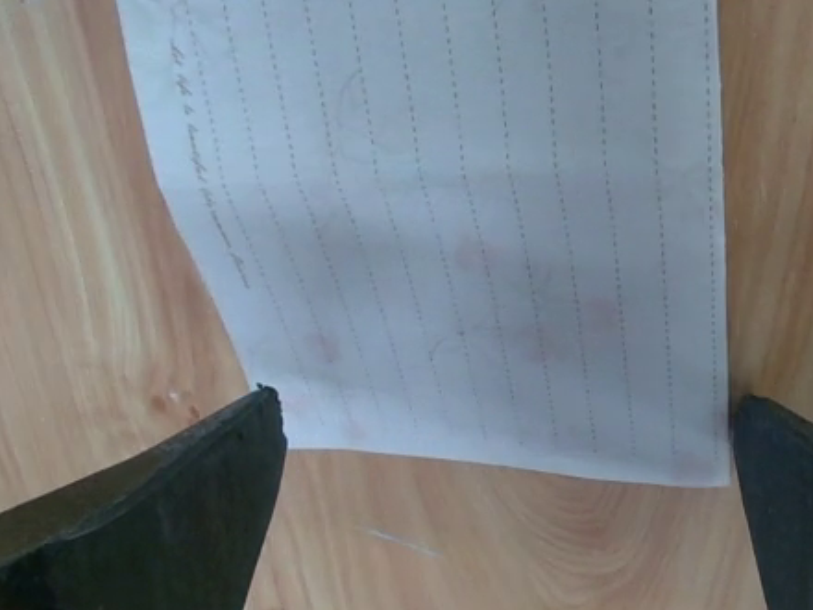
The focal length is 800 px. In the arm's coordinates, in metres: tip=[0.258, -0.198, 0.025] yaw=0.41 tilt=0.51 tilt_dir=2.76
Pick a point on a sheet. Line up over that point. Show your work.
Sheet: at (424, 58)
Going straight down, the gripper lands at: (537, 365)
Offset right in the picture ≈ -0.022 m
Offset up in the picture ≈ 0.060 m
Picture right, in the arm's axes = (cos(yaw), sin(yaw)) = (cos(0.41), sin(0.41)) = (0.917, 0.399)
Picture up, in the arm's axes = (-sin(yaw), cos(yaw)) = (-0.399, 0.917)
Move = offset right · picture right + offset up · picture up = -0.022 · (0.917, 0.399) + 0.060 · (-0.399, 0.917) = (-0.044, 0.046) m
New position = tip + move = (0.258, -0.198) + (-0.044, 0.046) = (0.214, -0.152) m
Length of the move = √((-0.044)² + 0.046²) = 0.064 m
Lined up before moving (within 0.02 m)? 0.064 ≥ 0.02, so no
